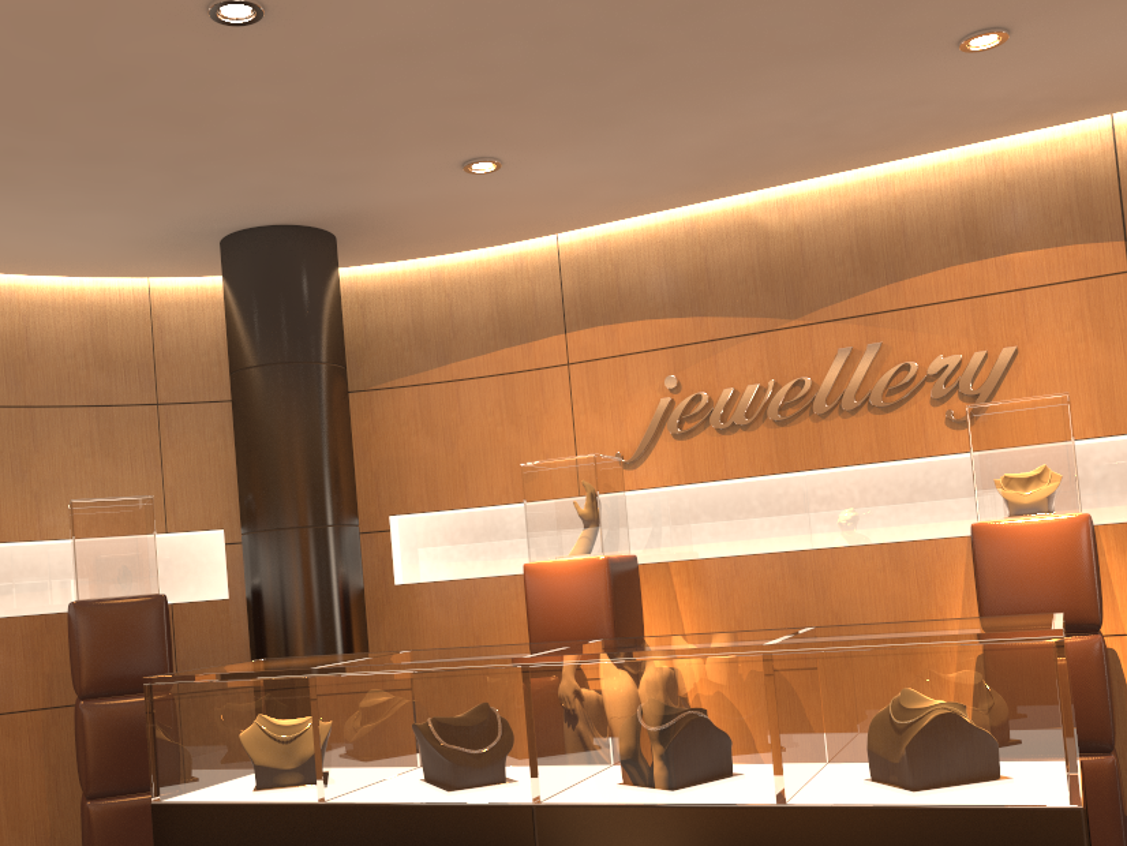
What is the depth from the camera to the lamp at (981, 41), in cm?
457.7
